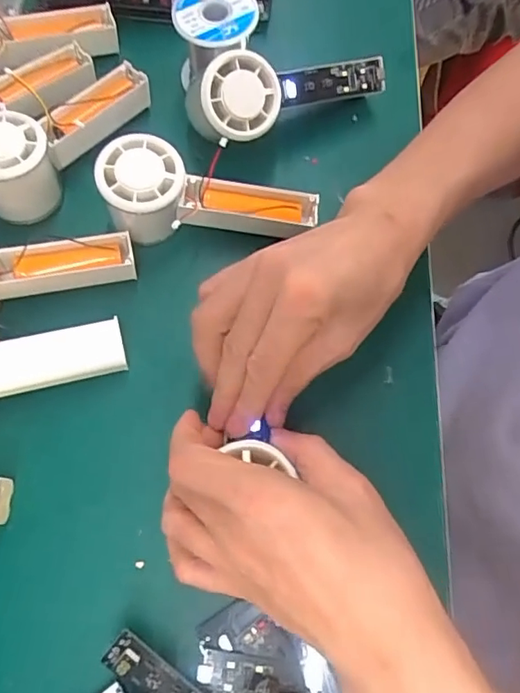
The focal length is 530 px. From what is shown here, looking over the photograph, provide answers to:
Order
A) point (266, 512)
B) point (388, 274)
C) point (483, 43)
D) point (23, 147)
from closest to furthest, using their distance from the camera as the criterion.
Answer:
point (266, 512) < point (388, 274) < point (23, 147) < point (483, 43)

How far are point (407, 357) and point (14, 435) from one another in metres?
0.274

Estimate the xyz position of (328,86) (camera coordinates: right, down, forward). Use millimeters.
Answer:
(52, -197, 394)

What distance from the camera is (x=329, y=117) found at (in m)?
0.419

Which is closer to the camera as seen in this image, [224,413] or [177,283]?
[224,413]

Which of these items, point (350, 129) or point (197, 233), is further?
point (350, 129)

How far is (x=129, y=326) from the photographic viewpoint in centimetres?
37.3

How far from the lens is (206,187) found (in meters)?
0.368

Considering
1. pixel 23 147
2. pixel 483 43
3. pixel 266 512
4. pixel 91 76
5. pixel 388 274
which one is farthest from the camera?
pixel 483 43

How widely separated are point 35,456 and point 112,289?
12.5 centimetres

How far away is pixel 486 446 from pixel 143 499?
0.794ft

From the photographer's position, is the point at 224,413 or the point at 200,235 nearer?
the point at 224,413

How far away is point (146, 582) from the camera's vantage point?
342 mm

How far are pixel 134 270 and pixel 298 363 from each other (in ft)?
0.485

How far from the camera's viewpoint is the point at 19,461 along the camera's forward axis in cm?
35.2

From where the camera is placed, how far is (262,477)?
236mm

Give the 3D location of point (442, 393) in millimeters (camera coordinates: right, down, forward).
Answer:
(146, 37, 430)

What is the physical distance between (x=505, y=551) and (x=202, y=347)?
0.812 feet

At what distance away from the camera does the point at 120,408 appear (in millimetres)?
367

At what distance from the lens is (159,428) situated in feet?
1.212

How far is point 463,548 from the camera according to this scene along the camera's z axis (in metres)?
0.409

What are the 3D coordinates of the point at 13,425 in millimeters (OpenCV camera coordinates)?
(-166, 53, 354)

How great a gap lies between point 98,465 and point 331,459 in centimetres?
17.1
